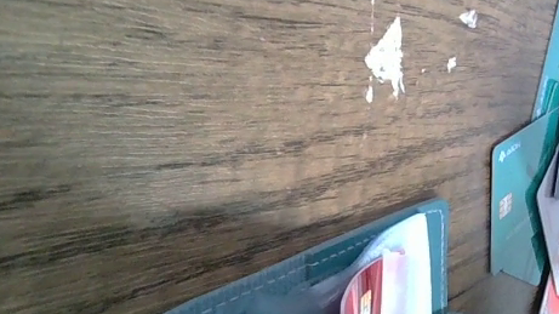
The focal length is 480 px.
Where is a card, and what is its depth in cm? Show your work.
Position in the image: (522, 158)
Endpoints: (510, 274), (530, 123)
Span in pixels = sqrt((530 - 510)^2 + (274 - 123)^2) = 152 px
Actual span ≈ 6.4 cm
Distance from the camera = focal length * actual span / span in pixels = 480 * 6.4 / 152 = 20.2 cm
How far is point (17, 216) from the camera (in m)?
0.063
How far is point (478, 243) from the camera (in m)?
0.176
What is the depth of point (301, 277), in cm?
10.2
